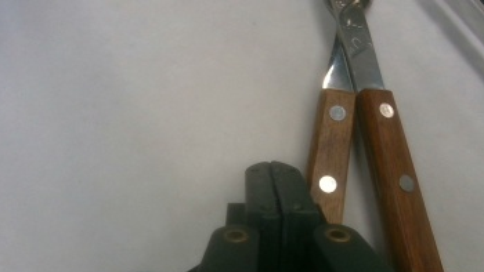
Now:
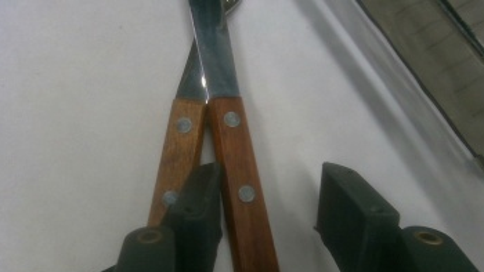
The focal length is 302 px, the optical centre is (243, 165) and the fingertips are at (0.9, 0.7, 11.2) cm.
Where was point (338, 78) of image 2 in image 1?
[473, 80]
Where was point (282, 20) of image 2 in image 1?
[413, 23]
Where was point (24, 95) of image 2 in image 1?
[161, 82]
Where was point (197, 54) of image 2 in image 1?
[341, 47]
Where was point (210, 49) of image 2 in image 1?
[356, 44]
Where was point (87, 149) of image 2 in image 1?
[227, 136]
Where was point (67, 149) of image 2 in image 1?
[205, 135]
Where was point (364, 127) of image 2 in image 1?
out of view
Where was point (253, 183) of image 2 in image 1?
[410, 173]
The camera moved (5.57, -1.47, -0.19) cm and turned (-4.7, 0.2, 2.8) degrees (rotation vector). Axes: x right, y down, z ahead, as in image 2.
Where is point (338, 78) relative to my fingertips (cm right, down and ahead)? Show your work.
Match in image 1: (473, 80)
Lens distortion: small
With the camera's turn undone = (473, 80) rotated by (4.7, -0.2, -2.8) degrees = (473, 41)
Shift in x = 473 - 338 = 135 px
Pixels from centre = 473 - 243 = 230 px
Depth = (focal length * move right - pixels from centre * move ahead) / shift = (302 * 5.57 - 230 * (-0.19)) / 135 = (1682.14 - (-43.7)) / 135 = 1725.84 / 135 = 12.8 cm
Right of the camera = (x - centre x) * depth / focal length = (338 - 243) * 12.8 / 302 = 4.0 cm
Down from the camera = (y - centre y) * depth / focal length = (78 - 165) * 12.8 / 302 = -3.7 cm
From the fingertips = (right, down, depth) - fingertips = (4.0, -3.7, 12.8) - (0.9, 0.7, 11.2) = (3.1, -4.4, 1.6) cm
Between the fingers? no
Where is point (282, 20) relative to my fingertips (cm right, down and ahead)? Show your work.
Match in image 1: (413, 23)
Lens distortion: small
With the camera's turn undone = (413, 23) rotated by (4.7, -0.2, -2.8) degrees = (411, -17)
Shift in x = 411 - 282 = 129 px
Pixels from centre = 411 - 243 = 168 px
Depth = (focal length * move right - pixels from centre * move ahead) / shift = (302 * 5.57 - 168 * (-0.19)) / 129 = (1682.14 - (-31.92)) / 129 = 1714.06 / 129 = 13.3 cm
Right of the camera = (x - centre x) * depth / focal length = (282 - 243) * 13.3 / 302 = 1.7 cm
Down from the camera = (y - centre y) * depth / focal length = (20 - 165) * 13.3 / 302 = -6.4 cm
From the fingertips = (right, down, depth) - fingertips = (1.7, -6.4, 13.3) - (0.9, 0.7, 11.2) = (0.8, -7.1, 2.1) cm
Between the fingers? no
